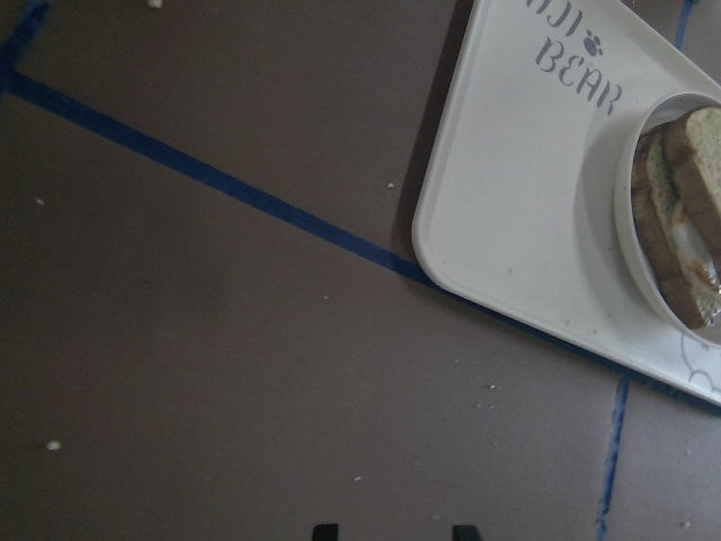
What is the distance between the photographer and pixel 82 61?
0.258 metres

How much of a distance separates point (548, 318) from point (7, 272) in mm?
305

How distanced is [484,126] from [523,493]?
235mm

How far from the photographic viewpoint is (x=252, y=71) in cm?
29.0

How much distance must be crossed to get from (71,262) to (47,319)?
0.028m

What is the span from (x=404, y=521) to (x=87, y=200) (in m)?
0.240

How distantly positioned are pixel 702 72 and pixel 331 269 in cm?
37.5

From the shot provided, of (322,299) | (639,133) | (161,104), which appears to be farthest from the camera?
(639,133)

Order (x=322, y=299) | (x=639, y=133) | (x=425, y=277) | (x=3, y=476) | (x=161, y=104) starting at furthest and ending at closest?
1. (x=639, y=133)
2. (x=425, y=277)
3. (x=322, y=299)
4. (x=161, y=104)
5. (x=3, y=476)

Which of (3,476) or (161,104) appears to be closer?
(3,476)

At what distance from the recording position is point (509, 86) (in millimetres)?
359

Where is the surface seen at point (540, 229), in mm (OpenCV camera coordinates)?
(121, -30, 353)

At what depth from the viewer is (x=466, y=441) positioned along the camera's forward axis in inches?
12.54

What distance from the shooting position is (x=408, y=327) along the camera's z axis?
320mm

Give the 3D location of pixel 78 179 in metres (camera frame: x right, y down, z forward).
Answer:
(-0.136, -0.045, 0.251)

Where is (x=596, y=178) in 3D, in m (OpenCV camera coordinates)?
(0.171, -0.069, 0.380)

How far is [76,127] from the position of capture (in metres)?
0.254

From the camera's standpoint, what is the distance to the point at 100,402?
9.75 inches

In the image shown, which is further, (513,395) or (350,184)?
(513,395)

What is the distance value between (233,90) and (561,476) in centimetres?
30.6

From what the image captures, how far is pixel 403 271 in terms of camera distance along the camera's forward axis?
312 mm

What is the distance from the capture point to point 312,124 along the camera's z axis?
0.300m

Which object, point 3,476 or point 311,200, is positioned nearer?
point 3,476
